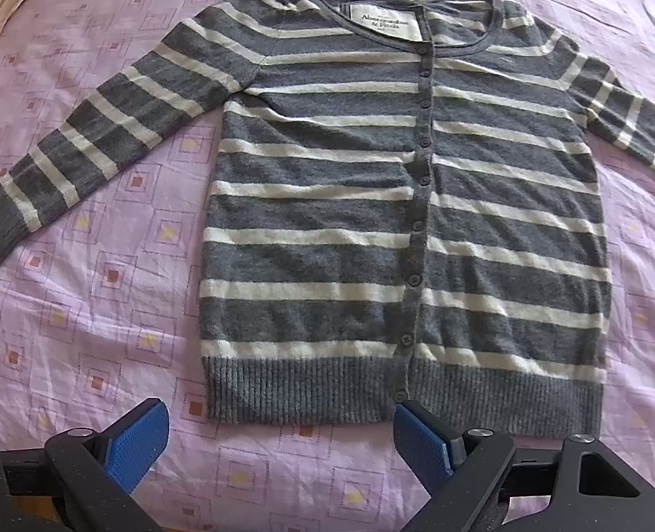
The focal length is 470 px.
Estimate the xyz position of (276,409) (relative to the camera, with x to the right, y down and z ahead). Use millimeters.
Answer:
(-33, 94, 296)

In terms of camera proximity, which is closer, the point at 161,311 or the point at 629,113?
the point at 161,311

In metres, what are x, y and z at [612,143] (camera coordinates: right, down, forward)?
(0.282, -0.124, 0.383)

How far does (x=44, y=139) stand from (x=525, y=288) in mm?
444

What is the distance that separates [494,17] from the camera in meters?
0.436

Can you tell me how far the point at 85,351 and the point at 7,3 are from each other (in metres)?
0.562

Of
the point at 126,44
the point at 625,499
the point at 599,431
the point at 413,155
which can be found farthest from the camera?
the point at 126,44

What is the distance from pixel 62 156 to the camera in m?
0.362

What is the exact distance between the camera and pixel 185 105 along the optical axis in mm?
375

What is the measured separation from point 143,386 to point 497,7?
20.27 inches

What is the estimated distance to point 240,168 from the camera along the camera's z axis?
0.353m

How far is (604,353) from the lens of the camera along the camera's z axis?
31.0cm

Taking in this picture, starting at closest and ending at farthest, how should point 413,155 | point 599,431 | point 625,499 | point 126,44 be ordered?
1. point 625,499
2. point 599,431
3. point 413,155
4. point 126,44

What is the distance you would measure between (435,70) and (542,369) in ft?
0.904

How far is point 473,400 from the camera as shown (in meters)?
0.299

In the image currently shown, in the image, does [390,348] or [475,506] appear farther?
[390,348]

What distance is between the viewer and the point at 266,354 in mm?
307

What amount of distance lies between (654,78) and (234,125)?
513 mm

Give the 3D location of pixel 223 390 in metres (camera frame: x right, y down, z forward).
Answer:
(-0.069, 0.083, 0.297)

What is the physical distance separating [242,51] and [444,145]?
0.203 m

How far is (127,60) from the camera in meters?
0.420

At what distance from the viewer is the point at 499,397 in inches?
11.80

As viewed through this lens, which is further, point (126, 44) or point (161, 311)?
point (126, 44)
